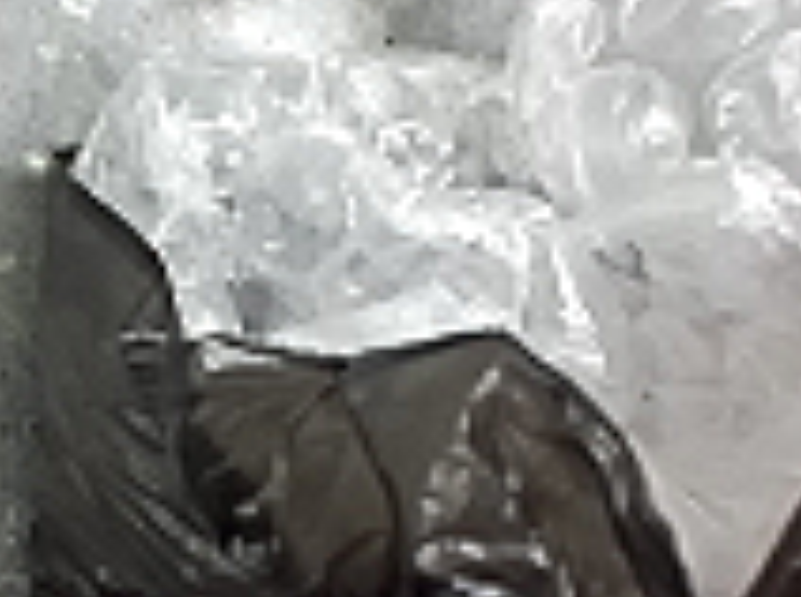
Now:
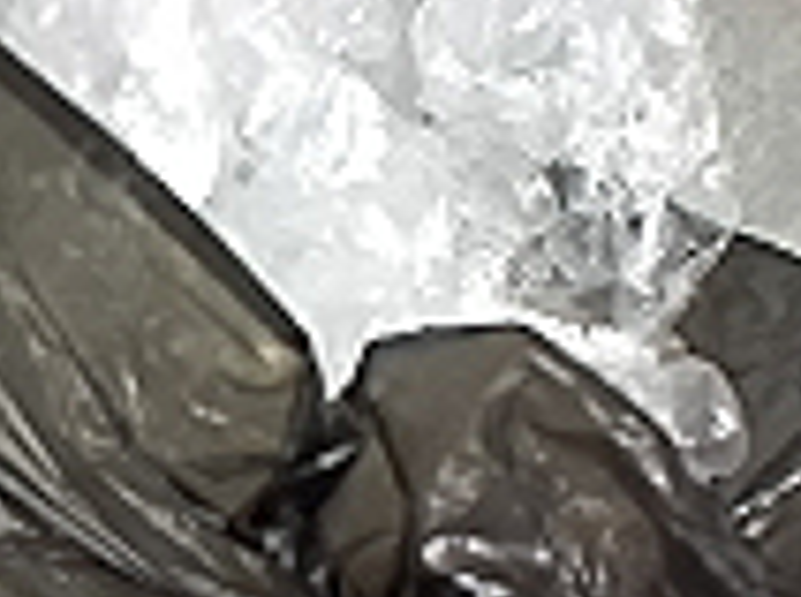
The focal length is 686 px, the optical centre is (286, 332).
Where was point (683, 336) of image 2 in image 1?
out of view
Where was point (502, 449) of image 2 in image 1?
moved
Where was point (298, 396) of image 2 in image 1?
moved
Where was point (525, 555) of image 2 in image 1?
moved
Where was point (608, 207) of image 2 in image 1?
out of view
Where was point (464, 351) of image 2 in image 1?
moved
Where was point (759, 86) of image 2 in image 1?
out of view
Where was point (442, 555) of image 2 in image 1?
moved
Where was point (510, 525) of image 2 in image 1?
moved
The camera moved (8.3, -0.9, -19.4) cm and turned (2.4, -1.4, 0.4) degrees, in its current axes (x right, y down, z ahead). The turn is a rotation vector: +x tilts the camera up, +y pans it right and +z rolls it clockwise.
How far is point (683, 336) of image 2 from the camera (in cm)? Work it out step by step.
In image 1: out of view, so can't triangulate
Estimated depth ≈ 17.4 cm
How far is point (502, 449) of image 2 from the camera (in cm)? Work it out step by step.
In image 1: it moved, so can't triangulate
Estimated depth ≈ 11.6 cm
